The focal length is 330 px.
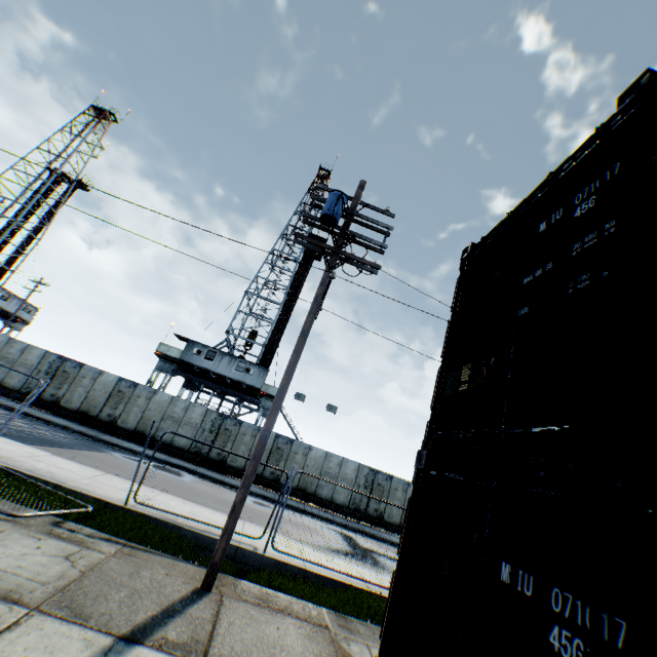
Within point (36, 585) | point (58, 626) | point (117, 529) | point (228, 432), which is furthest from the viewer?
point (228, 432)

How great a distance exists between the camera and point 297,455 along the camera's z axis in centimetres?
2212

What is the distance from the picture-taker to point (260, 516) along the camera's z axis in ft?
44.9

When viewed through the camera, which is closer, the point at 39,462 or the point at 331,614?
the point at 331,614

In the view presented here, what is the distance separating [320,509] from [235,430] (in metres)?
7.45

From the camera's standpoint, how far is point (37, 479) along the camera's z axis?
8133mm

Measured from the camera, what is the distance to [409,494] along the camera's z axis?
74.1 ft

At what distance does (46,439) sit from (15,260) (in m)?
38.1

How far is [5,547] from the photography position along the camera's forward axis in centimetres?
480

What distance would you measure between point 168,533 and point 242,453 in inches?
551

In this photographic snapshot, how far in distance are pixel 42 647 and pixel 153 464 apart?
600 inches

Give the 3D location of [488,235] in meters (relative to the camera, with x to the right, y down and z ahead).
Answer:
(2.17, -1.26, 4.47)

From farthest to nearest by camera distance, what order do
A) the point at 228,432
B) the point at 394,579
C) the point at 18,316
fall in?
the point at 18,316
the point at 228,432
the point at 394,579

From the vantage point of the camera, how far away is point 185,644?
4.13 metres

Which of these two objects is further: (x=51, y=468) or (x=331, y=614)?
(x=51, y=468)

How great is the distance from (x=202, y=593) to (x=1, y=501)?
4.30m

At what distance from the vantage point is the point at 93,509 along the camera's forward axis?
7156 mm

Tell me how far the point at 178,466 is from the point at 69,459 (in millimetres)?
6899

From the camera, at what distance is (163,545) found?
7.09 metres

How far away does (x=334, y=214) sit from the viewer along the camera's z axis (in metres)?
8.02

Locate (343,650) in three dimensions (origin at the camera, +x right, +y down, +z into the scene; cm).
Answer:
(24, 520, 531)

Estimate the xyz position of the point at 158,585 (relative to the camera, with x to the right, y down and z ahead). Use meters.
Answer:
(-2.72, 4.11, 5.25)
